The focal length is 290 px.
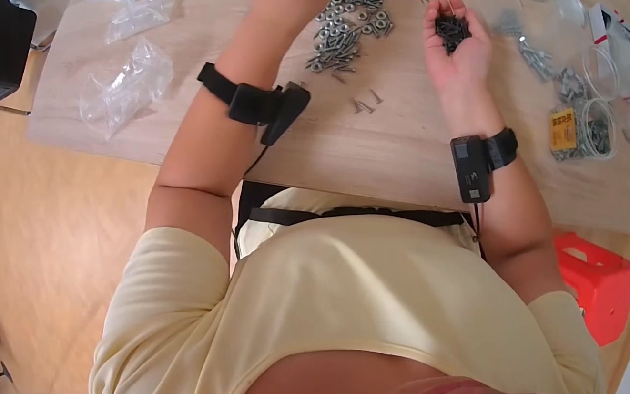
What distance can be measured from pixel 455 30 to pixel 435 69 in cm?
5.9

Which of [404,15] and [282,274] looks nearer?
[282,274]

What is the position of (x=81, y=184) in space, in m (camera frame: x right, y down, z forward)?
(-1.324, -0.051, 1.264)

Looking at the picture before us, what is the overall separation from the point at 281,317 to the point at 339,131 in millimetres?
244

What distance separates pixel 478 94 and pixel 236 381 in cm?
33.0

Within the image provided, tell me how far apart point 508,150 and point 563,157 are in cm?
15.8

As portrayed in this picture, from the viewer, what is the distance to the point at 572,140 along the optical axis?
27.1 centimetres

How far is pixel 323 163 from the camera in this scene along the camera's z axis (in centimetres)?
37.0

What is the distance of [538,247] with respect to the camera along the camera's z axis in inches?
10.18

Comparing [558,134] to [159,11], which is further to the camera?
[159,11]

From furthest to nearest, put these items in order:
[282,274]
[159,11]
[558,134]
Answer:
[159,11] → [558,134] → [282,274]

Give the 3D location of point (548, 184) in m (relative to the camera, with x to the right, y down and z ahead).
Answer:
(0.353, -0.014, 0.339)

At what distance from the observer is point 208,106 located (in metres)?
0.251

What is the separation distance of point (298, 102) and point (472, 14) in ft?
0.766

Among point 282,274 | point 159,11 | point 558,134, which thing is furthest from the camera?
point 159,11

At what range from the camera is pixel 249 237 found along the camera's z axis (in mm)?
493

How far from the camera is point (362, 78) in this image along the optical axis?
13.92 inches

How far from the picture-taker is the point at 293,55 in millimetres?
362

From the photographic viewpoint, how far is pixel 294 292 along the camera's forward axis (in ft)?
0.677

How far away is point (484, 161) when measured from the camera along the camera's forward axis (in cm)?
25.9

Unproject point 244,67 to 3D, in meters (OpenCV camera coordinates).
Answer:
(-0.063, -0.113, 0.235)

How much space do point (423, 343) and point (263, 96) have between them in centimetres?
24.8
